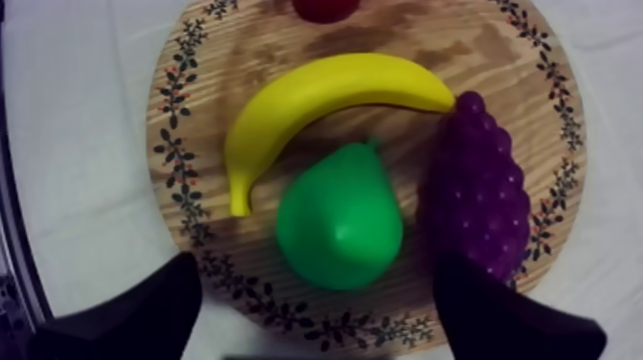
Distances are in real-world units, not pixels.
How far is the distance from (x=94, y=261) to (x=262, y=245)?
0.123 meters

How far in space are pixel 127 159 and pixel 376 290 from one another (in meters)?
0.178

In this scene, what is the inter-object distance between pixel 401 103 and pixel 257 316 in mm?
149

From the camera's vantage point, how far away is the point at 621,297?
227 mm

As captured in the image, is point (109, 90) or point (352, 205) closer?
point (352, 205)

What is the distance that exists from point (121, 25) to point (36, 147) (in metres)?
0.112

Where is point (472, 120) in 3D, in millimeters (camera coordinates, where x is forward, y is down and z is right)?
(196, -34, 78)

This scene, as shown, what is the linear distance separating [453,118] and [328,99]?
2.83 inches

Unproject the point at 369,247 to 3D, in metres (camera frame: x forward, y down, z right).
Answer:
(0.165, 0.030, 0.017)

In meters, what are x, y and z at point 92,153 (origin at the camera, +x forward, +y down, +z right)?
(0.216, -0.019, -0.165)

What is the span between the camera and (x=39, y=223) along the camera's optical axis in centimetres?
21.0

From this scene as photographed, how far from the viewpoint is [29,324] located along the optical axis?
203 mm

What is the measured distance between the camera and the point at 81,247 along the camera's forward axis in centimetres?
21.1

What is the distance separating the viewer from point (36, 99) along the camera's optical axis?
0.217 meters

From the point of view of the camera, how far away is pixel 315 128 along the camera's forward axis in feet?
0.739

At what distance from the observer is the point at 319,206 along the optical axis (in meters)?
0.167

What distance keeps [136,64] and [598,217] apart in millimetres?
356

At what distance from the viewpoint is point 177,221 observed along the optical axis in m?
0.206

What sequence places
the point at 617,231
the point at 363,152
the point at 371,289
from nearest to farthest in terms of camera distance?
1. the point at 363,152
2. the point at 371,289
3. the point at 617,231

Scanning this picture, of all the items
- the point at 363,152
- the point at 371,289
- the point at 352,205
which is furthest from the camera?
the point at 371,289

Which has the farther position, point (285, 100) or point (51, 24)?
point (51, 24)

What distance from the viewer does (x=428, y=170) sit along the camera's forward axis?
22.6 cm
